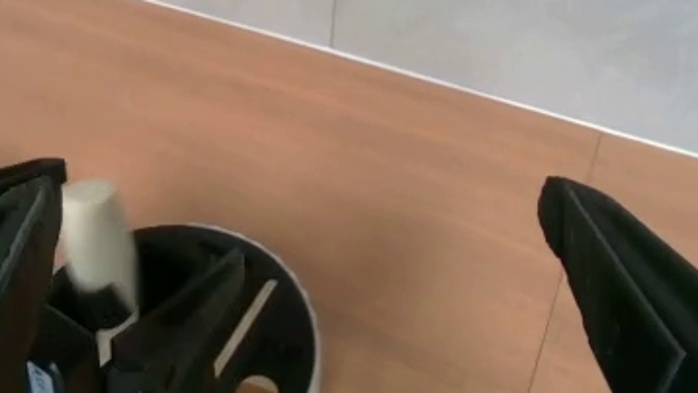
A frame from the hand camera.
From the camera's point of view, is the spot at (12, 24) more than 200 cm away? True or false? -> False.
Checking: how far is the spot at (247, 88) from my camera right now? Measure in centimeters. A rough figure will do. -> Approx. 78 cm.
I'd like the distance from the camera to the spot at (370, 282). Measure in centimeters. A rough figure will do. -> Approx. 58 cm.
